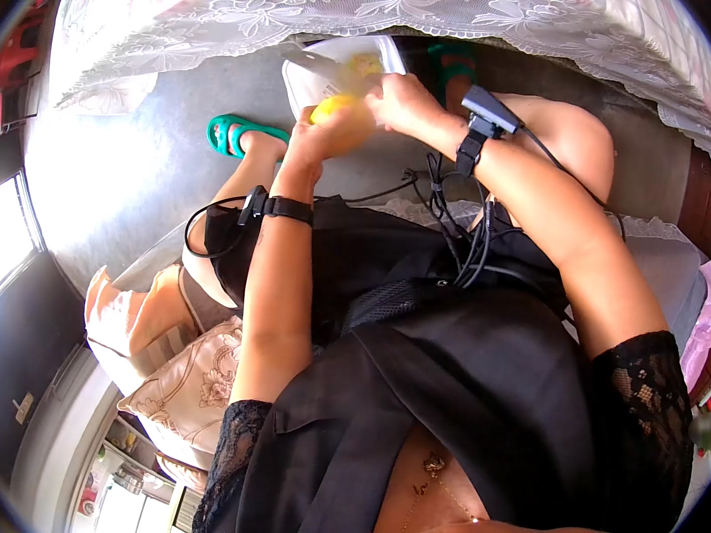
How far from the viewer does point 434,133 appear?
27.8 cm

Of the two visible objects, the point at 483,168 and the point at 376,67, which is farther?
the point at 376,67

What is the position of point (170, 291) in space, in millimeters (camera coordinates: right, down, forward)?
(-365, 49, 450)

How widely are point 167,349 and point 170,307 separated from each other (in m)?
0.091

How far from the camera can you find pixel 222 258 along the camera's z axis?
13.51 inches

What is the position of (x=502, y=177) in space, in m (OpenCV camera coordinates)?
(0.155, -0.093, 0.248)

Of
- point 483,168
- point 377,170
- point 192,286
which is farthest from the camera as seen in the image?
point 377,170

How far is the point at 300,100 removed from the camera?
1.491 feet

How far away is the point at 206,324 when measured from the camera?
0.524 metres

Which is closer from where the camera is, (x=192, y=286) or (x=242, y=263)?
(x=242, y=263)

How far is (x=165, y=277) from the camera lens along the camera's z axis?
1.432ft

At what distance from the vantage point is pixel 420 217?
1.674ft

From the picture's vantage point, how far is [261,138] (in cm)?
62.2

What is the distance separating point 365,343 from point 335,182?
0.666m

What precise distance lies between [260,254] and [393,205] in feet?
1.021

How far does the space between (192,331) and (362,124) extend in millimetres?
557

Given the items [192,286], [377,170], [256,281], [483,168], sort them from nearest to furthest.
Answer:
[483,168]
[256,281]
[192,286]
[377,170]

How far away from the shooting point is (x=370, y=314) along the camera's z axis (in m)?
0.293

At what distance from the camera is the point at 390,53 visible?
0.383m

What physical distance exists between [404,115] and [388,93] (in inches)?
1.53

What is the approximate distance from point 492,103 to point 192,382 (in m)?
0.625

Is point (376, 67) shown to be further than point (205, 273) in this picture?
Yes

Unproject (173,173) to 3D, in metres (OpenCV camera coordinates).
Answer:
(-0.664, -0.337, 0.794)
